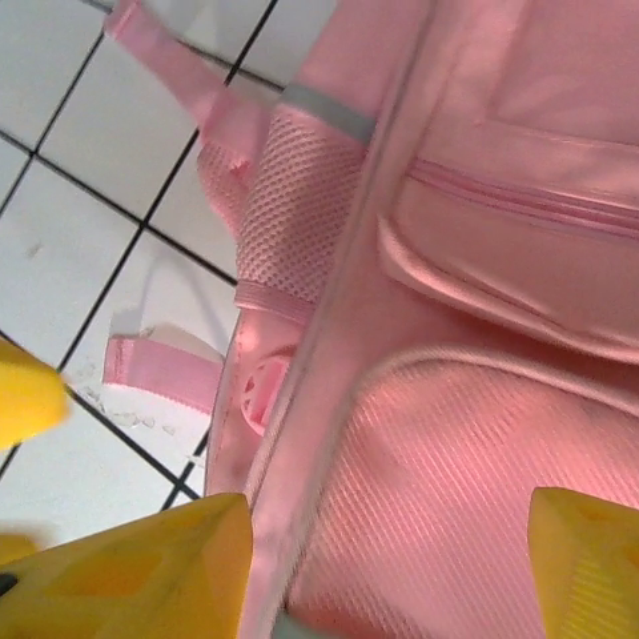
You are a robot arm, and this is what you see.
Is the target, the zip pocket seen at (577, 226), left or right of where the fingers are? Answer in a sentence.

To line up with the zip pocket seen at (577, 226), the gripper must shift right.

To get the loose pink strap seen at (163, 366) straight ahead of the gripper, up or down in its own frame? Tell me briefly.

The gripper should go down.

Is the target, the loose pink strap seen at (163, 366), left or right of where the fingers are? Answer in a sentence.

To line up with the loose pink strap seen at (163, 366), the gripper must shift left.

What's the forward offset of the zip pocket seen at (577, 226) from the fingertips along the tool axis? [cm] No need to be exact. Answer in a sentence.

In the gripper's forward direction, the gap from the tips to the zip pocket seen at (577, 226) measures 9 cm.

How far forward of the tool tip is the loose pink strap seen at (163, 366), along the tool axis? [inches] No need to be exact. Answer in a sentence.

Along the tool axis, the loose pink strap seen at (163, 366) sits beyond the tool tip by 7 in.

